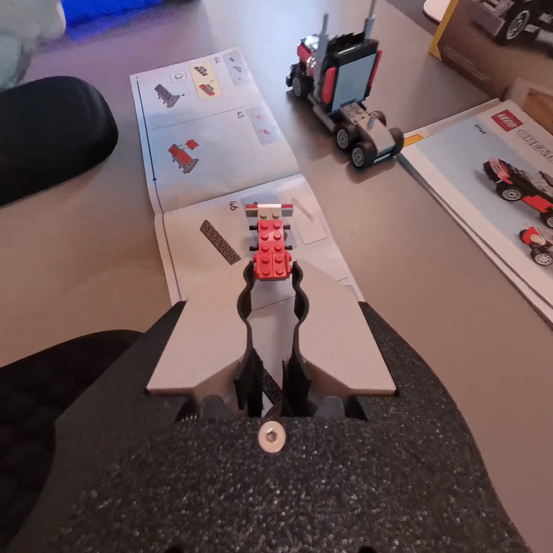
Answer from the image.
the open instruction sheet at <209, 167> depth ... 20.6cm
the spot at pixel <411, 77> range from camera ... 24.2cm
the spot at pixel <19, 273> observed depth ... 17.4cm
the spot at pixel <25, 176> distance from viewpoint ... 19.1cm
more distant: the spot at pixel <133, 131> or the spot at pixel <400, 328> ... the spot at pixel <133, 131>
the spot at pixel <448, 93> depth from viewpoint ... 23.1cm
